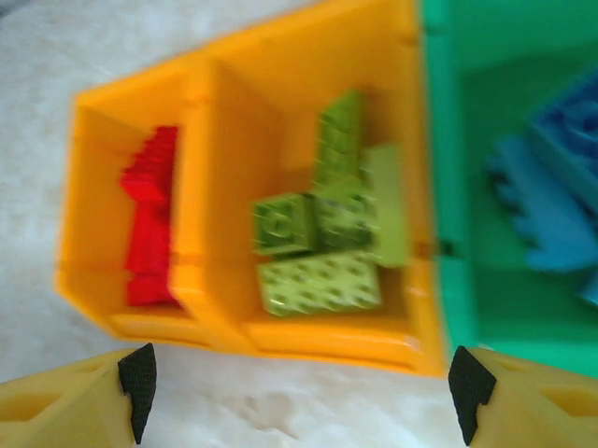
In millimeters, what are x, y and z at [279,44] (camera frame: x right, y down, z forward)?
(-10, -98, 194)

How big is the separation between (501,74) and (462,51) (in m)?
0.03

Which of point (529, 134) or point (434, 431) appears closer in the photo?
point (529, 134)

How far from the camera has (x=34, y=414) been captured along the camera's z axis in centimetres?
7.0

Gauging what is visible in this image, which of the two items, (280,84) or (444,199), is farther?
(280,84)

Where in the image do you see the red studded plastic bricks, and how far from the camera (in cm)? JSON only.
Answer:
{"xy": [149, 224], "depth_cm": 26.8}

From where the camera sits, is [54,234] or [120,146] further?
[54,234]

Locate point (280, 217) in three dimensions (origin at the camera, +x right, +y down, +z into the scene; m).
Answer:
(-0.011, -0.006, 0.216)

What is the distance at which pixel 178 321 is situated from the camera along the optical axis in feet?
0.76

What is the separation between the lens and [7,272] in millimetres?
427

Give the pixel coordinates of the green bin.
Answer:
(458, 141)

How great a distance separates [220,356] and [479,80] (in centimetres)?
24.8

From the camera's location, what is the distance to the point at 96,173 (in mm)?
267

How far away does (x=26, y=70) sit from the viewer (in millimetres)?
474

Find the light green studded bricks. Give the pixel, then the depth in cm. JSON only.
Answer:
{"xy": [326, 244], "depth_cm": 22.4}

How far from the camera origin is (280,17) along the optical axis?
0.19 metres

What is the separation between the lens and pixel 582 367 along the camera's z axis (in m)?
0.14

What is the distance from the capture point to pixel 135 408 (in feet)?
0.28

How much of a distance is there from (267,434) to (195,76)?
230 mm

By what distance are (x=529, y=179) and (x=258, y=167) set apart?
149 mm
